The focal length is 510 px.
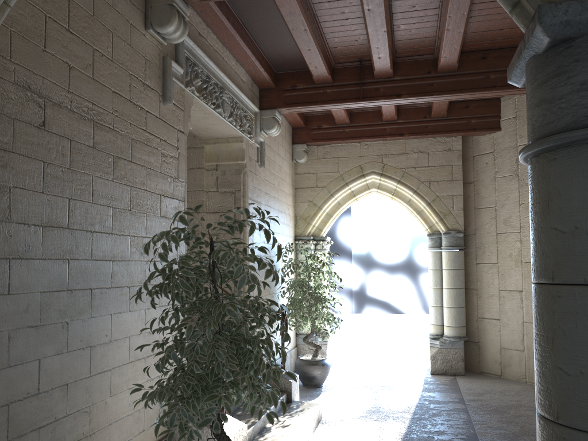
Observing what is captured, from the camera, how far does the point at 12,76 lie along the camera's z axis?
6.44 ft

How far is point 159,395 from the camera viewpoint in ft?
6.88

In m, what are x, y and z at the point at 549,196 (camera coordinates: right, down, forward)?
(0.44, -0.08, 0.87)

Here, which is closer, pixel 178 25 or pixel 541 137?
pixel 541 137

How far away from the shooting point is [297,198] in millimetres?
6739

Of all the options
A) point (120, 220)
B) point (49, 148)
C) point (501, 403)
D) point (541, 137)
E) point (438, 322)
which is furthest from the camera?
point (438, 322)

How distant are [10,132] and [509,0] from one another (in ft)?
5.89

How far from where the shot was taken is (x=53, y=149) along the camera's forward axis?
7.15 ft

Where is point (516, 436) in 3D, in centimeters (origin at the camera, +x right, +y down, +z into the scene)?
(172, 149, 394)

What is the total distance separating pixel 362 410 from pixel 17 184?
12.1 feet

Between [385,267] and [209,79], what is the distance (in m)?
5.19

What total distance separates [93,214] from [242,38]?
2.33m

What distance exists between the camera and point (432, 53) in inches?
189

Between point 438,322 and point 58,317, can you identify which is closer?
point 58,317

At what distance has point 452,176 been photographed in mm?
6307

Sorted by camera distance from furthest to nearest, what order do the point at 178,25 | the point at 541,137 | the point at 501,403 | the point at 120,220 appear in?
1. the point at 501,403
2. the point at 178,25
3. the point at 120,220
4. the point at 541,137

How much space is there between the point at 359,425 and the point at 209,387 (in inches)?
94.1

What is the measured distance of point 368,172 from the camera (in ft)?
21.5

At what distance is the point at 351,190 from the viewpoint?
6.71 meters

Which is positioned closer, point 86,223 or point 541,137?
point 541,137

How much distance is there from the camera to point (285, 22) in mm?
3836

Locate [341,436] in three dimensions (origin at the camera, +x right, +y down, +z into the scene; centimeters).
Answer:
(37, 151, 398)

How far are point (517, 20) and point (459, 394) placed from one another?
16.2 ft
